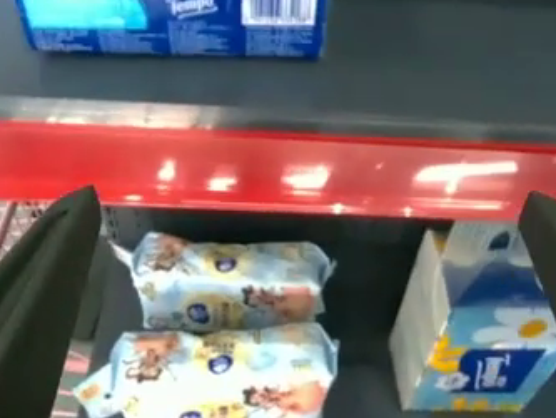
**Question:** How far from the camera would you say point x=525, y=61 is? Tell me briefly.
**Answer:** 13.0 inches or so.

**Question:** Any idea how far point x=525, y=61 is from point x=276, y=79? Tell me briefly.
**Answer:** It comes to 5.9 inches.

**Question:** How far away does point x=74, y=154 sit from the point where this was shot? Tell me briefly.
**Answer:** 10.3 inches or so.

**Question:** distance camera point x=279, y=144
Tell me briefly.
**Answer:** Its depth is about 10.3 inches.

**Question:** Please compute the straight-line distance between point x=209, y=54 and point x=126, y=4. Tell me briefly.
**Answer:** I'd say 2.0 inches.

